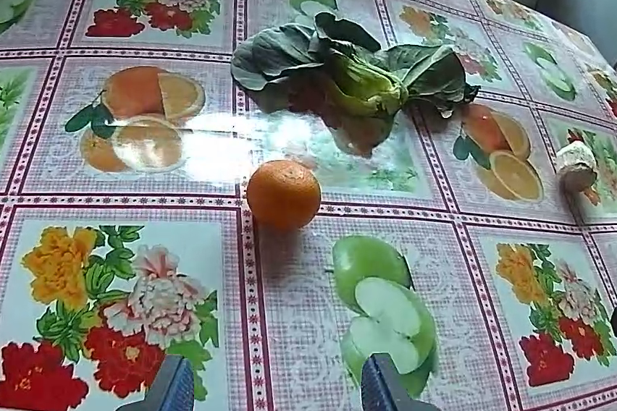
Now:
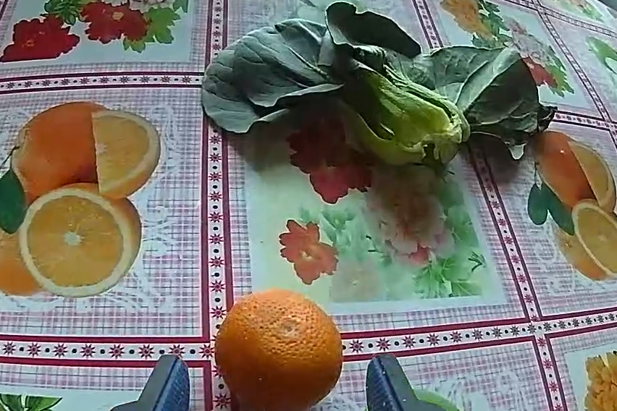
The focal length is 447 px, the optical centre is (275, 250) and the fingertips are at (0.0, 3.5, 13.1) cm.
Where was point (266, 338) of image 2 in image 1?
[278, 176]
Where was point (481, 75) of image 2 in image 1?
[423, 63]
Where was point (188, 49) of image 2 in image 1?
[221, 39]
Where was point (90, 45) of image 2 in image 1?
[152, 31]
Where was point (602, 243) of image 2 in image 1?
[514, 178]
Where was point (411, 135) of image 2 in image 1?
[367, 94]
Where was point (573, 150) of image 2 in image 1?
[494, 117]
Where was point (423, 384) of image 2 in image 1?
[373, 234]
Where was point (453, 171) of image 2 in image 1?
[398, 122]
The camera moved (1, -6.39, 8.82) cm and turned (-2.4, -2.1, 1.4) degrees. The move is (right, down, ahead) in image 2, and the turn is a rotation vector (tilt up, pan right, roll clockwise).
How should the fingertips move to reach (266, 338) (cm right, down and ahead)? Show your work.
Match in image 1: (278, 176)
Lens distortion: small
Without the rotation = (278, 176) rotated by (2.4, 2.1, -1.4) degrees = (292, 156)
Shift in y = 156 − 338 = -182 px
Pixels from centre = 156 − 250 = -94 px
Depth = (focal length × move down − pixels from centre × move ahead) ÷ shift = (447 × (-6.39) − (-94) × 8.82) ÷ (-182) = (-2856.33 − (-829.08)) ÷ (-182) = -2027.25 ÷ (-182) = 11.1 cm
Right of the camera = (x − centre x) × depth ÷ focal length = (266 − 275) × 11.1 ÷ 447 = -0.2 cm
Down from the camera = (y − centre y) × depth ÷ focal length = (338 − 250) × 11.1 ÷ 447 = 2.2 cm
Offset = (right, down, depth) − fingertips = (-0.2, 2.2, 11.1) − (0.0, 3.5, 13.1) = (-0.2, -1.3, -2.0) cm
Between the fingers? maybe
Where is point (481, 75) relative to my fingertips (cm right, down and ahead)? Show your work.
Match in image 1: (423, 63)
Lens distortion: too large to triangulate
Estimated depth ≈ 20.1 cm
Right of the camera ≈ 10.7 cm
Down from the camera ≈ -9.0 cm
Offset = (right, down, depth) − fingertips = (10.7, -9.0, 20.1) − (0.0, 3.5, 13.1) = (10.7, -12.5, 7.0) cm
Between the fingers? no
